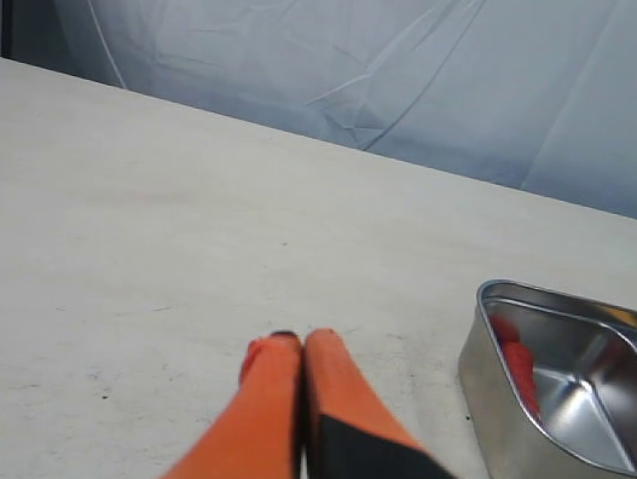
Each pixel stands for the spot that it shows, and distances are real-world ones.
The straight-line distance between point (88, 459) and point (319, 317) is 0.185 metres.
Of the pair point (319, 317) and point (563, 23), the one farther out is point (563, 23).
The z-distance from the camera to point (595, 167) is 0.801 metres.
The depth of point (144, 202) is 0.481 metres.
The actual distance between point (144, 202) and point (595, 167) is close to 0.602 metres.
